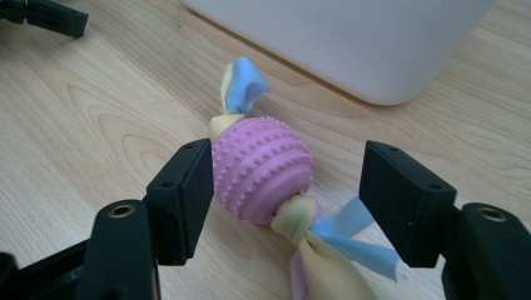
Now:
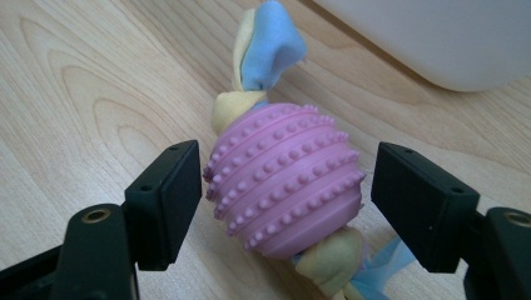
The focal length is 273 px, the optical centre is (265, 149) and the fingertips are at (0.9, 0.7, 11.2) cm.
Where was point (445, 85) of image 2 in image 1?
[376, 102]
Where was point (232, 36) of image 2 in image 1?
[219, 83]
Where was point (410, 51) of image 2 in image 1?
[346, 81]
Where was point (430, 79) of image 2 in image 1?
[364, 99]
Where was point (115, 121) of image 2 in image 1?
[138, 149]
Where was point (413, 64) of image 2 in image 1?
[351, 90]
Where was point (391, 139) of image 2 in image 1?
[343, 144]
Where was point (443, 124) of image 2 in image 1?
[380, 130]
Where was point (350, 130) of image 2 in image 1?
[310, 140]
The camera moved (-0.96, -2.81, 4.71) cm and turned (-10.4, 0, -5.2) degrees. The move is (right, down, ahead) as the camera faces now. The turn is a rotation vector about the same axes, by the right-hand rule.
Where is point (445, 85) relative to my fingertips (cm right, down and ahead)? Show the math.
In image 1: (376, 102)
Lens distortion: small
With the camera's turn undone = (376, 102) rotated by (10.4, 0, 5.2) degrees = (387, 60)
Disparity in x = 387 - 445 = -58 px
Pixels from centre = 387 - 265 = 122 px
Depth = (focal length * move right - pixels from centre * move ahead) / disparity = (273 * (-0.96) - 122 * 4.71) / (-58) = (-262.08 - 574.62) / (-58) = -836.7 / (-58) = 14.4 cm
Right of the camera = (x - centre x) * depth / focal length = (445 - 265) * 14.4 / 273 = 9.5 cm
Down from the camera = (y - centre y) * depth / focal length = (85 - 149) * 14.4 / 273 = -3.4 cm
From the fingertips = (right, down, depth) - fingertips = (9.5, -3.4, 14.4) - (0.9, 0.7, 11.2) = (8.6, -4.1, 3.2) cm
Between the fingers? no
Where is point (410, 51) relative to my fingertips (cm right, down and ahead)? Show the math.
In image 1: (346, 81)
Lens distortion: small
With the camera's turn undone = (346, 81) rotated by (10.4, 0, 5.2) degrees = (360, 34)
Disparity in x = 360 - 410 = -50 px
Pixels from centre = 360 - 265 = 95 px
Depth = (focal length * move right - pixels from centre * move ahead) / disparity = (273 * (-0.96) - 95 * 4.71) / (-50) = (-262.08 - 447.45) / (-50) = -709.53 / (-50) = 14.2 cm
Right of the camera = (x - centre x) * depth / focal length = (410 - 265) * 14.2 / 273 = 7.5 cm
Down from the camera = (y - centre y) * depth / focal length = (51 - 149) * 14.2 / 273 = -5.1 cm
From the fingertips = (right, down, depth) - fingertips = (7.5, -5.1, 14.2) - (0.9, 0.7, 11.2) = (6.6, -5.8, 3.0) cm
Between the fingers? no
